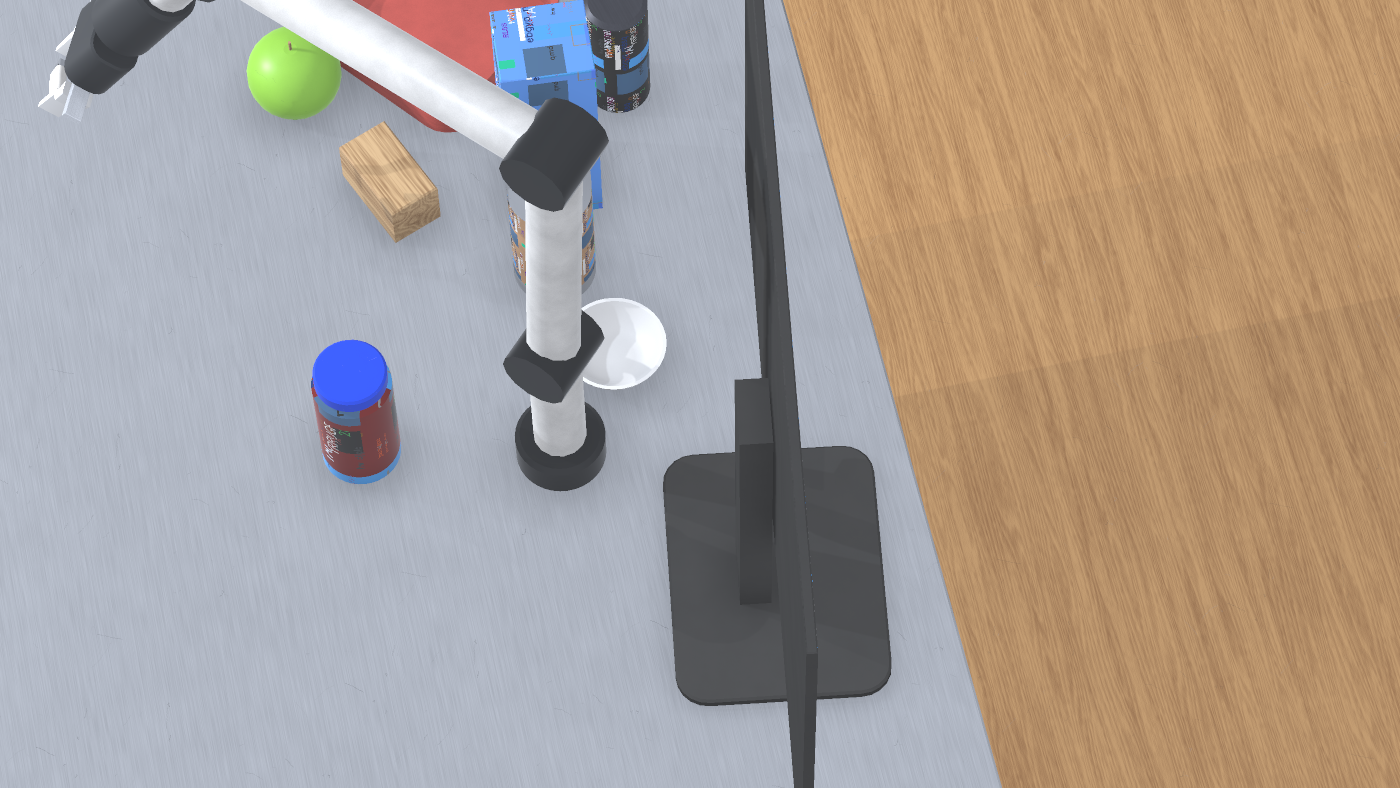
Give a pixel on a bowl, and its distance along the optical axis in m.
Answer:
(624, 344), 3.777 m

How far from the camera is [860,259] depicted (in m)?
4.758

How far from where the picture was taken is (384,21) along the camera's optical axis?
11.158 ft

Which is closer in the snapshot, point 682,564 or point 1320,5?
point 682,564

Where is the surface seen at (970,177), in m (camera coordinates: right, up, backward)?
(0.281, 0.225, -4.804)

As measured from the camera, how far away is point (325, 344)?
378.4 centimetres

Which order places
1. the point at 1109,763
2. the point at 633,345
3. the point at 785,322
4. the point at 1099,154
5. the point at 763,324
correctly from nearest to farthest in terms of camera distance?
the point at 785,322
the point at 763,324
the point at 633,345
the point at 1109,763
the point at 1099,154

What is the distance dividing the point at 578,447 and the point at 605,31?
1.144 ft

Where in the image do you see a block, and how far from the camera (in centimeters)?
(390, 181), 380.3 centimeters

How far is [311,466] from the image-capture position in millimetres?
3730

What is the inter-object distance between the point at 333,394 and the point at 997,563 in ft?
3.790

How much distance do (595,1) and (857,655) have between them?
58.5 cm

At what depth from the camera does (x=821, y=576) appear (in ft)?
12.034

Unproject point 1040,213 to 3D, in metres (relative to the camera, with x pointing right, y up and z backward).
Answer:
(0.352, 0.187, -4.783)

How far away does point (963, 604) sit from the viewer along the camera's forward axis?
4.569m

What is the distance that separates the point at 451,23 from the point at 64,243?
38.0 centimetres

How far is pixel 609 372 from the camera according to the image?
3.765 m

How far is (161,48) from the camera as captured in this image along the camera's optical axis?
392.3 centimetres

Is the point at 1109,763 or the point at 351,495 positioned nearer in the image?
the point at 351,495
